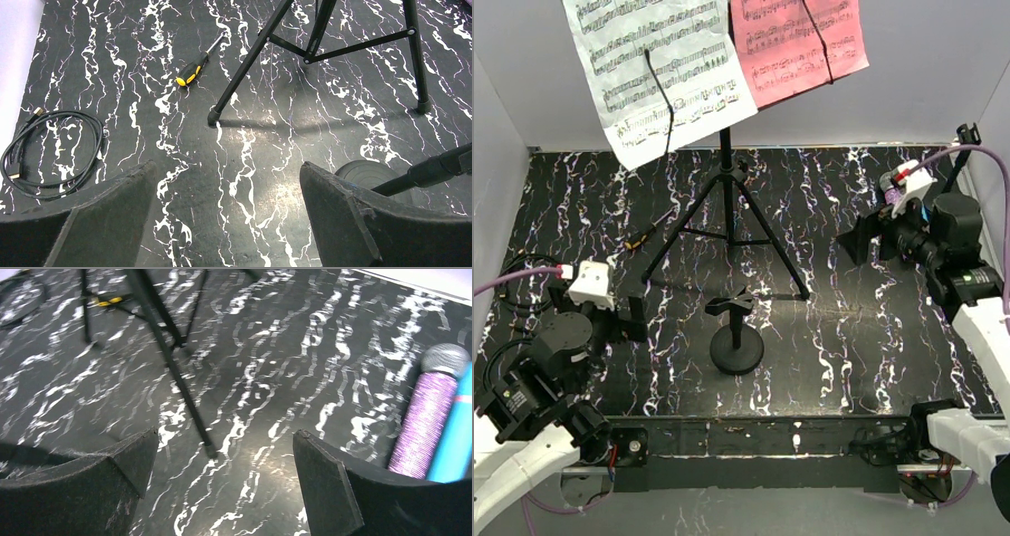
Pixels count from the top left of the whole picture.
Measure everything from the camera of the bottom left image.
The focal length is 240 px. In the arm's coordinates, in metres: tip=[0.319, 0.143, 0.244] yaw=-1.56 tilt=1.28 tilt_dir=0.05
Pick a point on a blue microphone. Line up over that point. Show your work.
Blue microphone: at (453, 441)
Going straight down, the gripper lands at: (252, 476)
Gap right in the picture ≈ 0.266 m
Gap up in the picture ≈ 0.033 m
Picture right, in the arm's axes = (cos(yaw), sin(yaw)) = (cos(-1.56), sin(-1.56)) = (0.011, -1.000)
Picture up, in the arm's axes = (-sin(yaw), cos(yaw)) = (1.000, 0.011)
Move = gap right × picture right + gap up × picture up = 0.266 × (0.011, -1.000) + 0.033 × (1.000, 0.011) = (0.036, -0.266) m
Goal = tip + move = (0.319, 0.143) + (0.036, -0.266) = (0.355, -0.123) m
Distance to move = √(0.036² + (-0.266)²) = 0.268 m
Lined up already (within 0.02 m)? 0.268 ≥ 0.02, so no
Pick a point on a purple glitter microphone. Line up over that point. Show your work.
Purple glitter microphone: at (426, 419)
Going straight down, the gripper lands at: (252, 476)
Gap right in the picture ≈ 0.239 m
Gap up in the picture ≈ 0.062 m
Picture right, in the arm's axes = (cos(yaw), sin(yaw)) = (cos(-1.56), sin(-1.56)) = (0.011, -1.000)
Picture up, in the arm's axes = (-sin(yaw), cos(yaw)) = (1.000, 0.011)
Move = gap right × picture right + gap up × picture up = 0.239 × (0.011, -1.000) + 0.062 × (1.000, 0.011) = (0.065, -0.238) m
Goal = tip + move = (0.319, 0.143) + (0.065, -0.238) = (0.384, -0.095) m
Distance to move = √(0.065² + (-0.238)²) = 0.247 m
Lined up already (within 0.02 m)? 0.247 ≥ 0.02, so no
